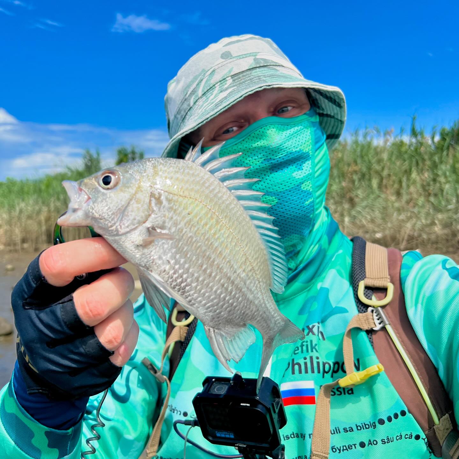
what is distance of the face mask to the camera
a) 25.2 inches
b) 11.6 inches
a)
